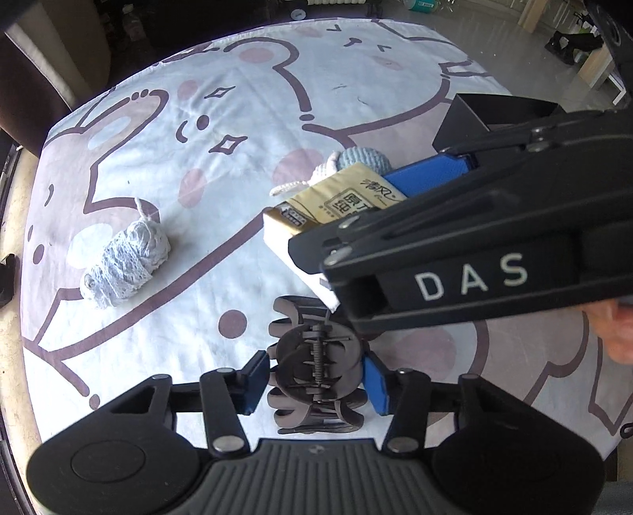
- larger camera distance the spot at (411, 456) or the black open box @ (487, 115): The black open box @ (487, 115)
- larger camera distance the spot at (323, 340) or the bear-print cloth @ (245, 119): The bear-print cloth @ (245, 119)
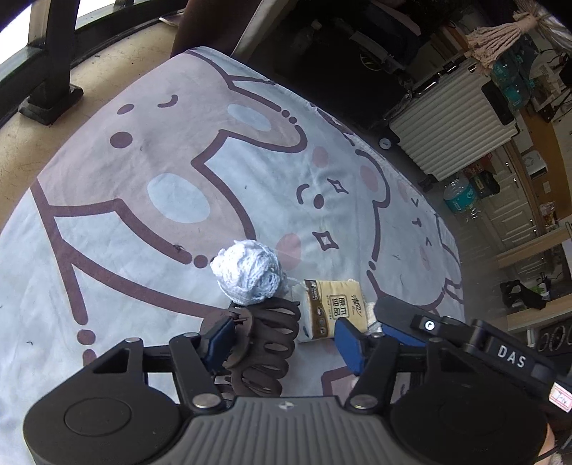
- larger camera distance the spot at (255, 89) or the spot at (443, 299): The spot at (443, 299)
- larger camera distance the spot at (500, 307) or the spot at (177, 366): The spot at (500, 307)
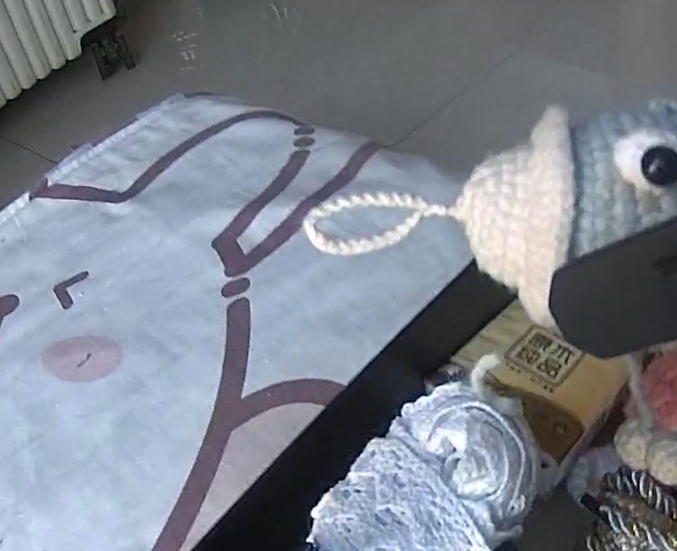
- larger camera distance the brown cardboard packet @ (553, 373) or the spot at (10, 41): The spot at (10, 41)
- larger camera distance the spot at (251, 404) or the spot at (333, 473): The spot at (251, 404)
